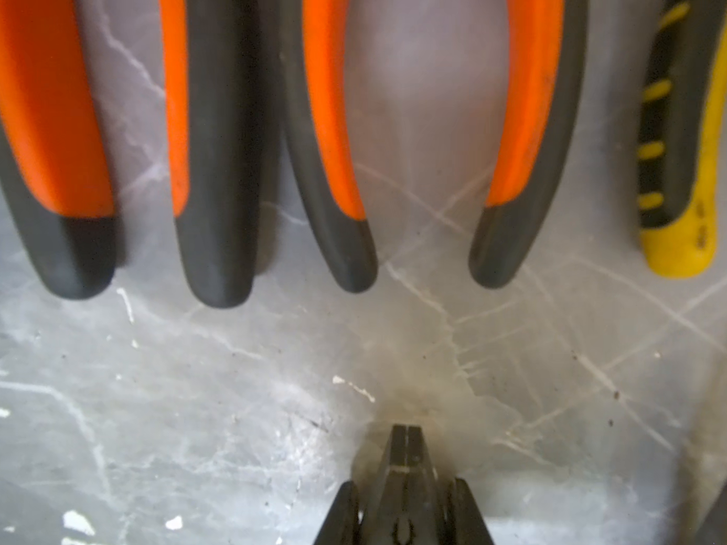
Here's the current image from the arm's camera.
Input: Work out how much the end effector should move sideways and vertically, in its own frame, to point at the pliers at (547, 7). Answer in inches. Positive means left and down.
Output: (-1.0, -4.0)
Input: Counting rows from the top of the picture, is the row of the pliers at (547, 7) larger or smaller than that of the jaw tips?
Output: smaller
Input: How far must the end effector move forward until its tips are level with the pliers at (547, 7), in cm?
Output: 0.9
